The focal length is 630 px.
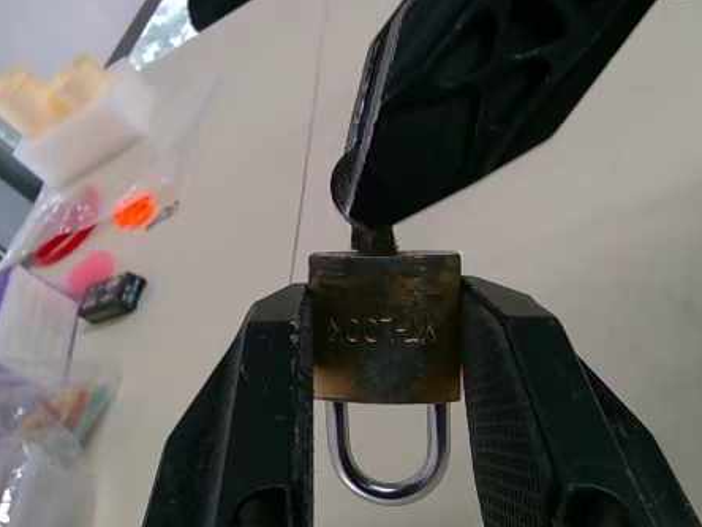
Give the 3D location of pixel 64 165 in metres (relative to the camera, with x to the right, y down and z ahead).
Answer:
(-0.287, -0.098, 0.608)

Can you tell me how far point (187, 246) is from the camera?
0.42 metres

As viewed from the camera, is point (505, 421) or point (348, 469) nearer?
point (505, 421)

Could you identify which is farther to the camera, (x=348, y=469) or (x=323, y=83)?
(x=323, y=83)

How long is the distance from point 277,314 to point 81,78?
1.895 feet

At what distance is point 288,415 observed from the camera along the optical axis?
2.57 inches

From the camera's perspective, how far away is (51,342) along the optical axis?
401 millimetres

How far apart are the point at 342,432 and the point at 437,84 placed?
0.06 meters

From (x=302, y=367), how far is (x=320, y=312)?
0.057ft

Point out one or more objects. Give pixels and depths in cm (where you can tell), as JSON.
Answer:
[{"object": "brass padlock", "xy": [388, 326], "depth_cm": 9.5}, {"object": "key", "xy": [369, 246], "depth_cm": 10.0}, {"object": "silvery shackle", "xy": [388, 454]}]

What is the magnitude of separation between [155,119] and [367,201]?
1.836ft

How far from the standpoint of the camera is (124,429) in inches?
13.16

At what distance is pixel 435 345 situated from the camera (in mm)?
96

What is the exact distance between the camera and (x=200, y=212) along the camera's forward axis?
438 mm

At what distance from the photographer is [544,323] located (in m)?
0.08

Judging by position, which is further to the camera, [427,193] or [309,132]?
[309,132]

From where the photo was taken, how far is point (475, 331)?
0.09 meters

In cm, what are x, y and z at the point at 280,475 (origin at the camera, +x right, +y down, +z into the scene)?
(-0.7, 2.0, 5.9)
